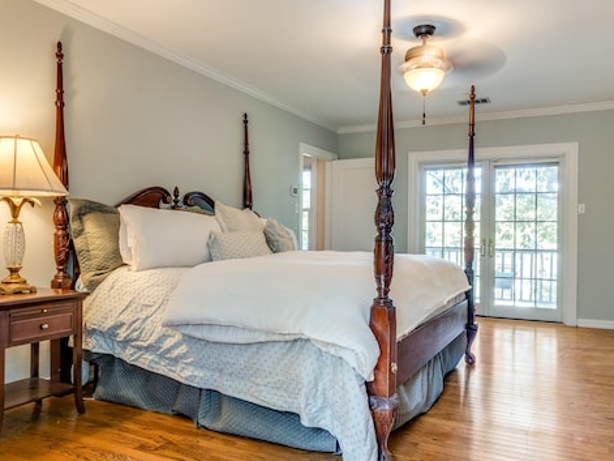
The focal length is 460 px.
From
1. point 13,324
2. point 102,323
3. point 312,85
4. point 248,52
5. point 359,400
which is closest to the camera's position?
point 359,400

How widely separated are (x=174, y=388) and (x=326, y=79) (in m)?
2.98

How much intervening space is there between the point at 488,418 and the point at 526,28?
2.57m

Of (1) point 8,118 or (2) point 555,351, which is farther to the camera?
(2) point 555,351

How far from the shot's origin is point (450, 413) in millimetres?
2575

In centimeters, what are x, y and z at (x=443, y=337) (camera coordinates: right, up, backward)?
(89, -69, -291)

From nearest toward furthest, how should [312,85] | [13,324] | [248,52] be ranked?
[13,324] < [248,52] < [312,85]

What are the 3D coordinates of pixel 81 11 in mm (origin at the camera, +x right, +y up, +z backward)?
(-1429, 1399, -3145)

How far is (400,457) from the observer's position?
2.06 metres

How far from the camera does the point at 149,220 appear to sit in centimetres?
304

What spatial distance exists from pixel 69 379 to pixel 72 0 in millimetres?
2332

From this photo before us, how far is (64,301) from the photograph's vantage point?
8.51 ft

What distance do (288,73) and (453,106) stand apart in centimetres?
206

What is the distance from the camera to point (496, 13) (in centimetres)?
291

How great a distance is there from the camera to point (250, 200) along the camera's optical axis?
4.58 metres

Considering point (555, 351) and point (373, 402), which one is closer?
point (373, 402)

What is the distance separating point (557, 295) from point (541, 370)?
2.17 meters

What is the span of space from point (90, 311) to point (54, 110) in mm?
1266

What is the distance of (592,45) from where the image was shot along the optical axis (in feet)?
10.9

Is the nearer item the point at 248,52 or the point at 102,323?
the point at 102,323

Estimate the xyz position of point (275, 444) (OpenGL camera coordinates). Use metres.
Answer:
(-0.15, -1.04, -2.25)

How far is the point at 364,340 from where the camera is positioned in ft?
6.30

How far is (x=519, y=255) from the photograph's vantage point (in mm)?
5337
